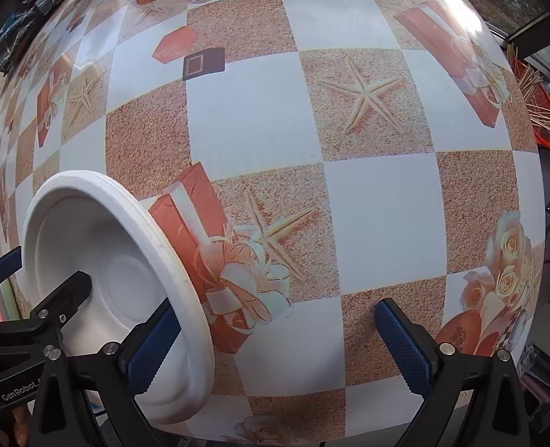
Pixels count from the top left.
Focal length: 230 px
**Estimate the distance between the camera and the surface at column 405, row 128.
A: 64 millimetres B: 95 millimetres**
B

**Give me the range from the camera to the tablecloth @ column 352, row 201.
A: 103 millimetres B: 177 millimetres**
A

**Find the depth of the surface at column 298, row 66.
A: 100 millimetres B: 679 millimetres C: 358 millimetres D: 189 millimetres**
A

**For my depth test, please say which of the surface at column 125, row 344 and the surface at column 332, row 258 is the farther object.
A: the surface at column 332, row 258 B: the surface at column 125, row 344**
A

